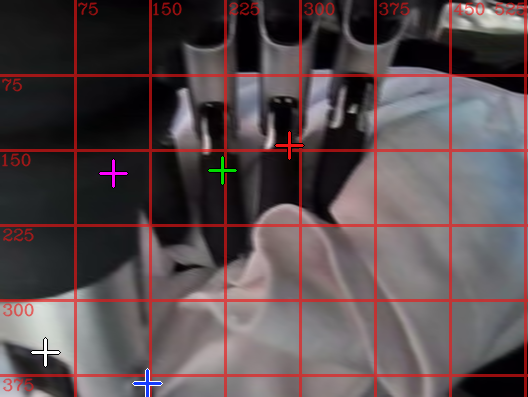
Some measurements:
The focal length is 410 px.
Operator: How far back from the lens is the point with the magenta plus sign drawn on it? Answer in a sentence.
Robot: The camera is 0.056 m from the point with the magenta plus sign drawn on it.
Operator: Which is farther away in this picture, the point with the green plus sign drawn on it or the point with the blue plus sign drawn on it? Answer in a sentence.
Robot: It's the point with the green plus sign drawn on it.
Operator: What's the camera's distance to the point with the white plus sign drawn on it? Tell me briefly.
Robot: Somewhere near 0.067 m.
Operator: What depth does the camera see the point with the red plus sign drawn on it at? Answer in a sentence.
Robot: That's 0.116 m.
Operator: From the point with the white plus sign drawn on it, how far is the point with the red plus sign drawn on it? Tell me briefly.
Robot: Somewhere around 0.078 m.
